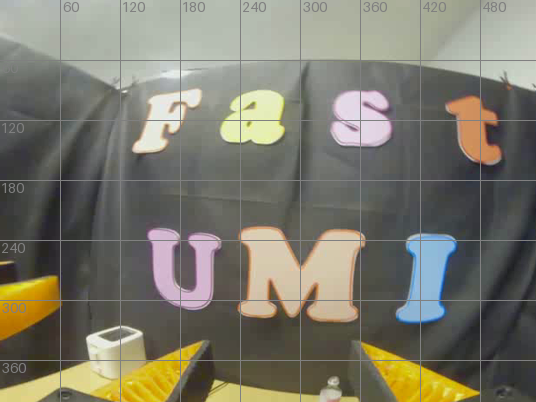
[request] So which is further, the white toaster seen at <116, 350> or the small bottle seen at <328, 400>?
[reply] the white toaster
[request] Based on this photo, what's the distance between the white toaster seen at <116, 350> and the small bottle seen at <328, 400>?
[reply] approx. 26.5 inches
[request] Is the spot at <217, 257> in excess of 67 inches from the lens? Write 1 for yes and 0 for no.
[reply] 0
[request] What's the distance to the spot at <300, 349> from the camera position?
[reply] approx. 29.7 inches
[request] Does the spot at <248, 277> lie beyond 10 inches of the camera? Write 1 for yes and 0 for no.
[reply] 1
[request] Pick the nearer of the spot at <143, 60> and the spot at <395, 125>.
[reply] the spot at <395, 125>
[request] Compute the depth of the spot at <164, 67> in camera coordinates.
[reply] approx. 63.2 inches
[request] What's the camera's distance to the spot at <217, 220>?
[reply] approx. 35.3 inches
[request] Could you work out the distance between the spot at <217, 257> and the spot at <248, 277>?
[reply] approx. 5.0 inches
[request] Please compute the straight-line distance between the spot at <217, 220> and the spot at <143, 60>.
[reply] approx. 63.7 inches
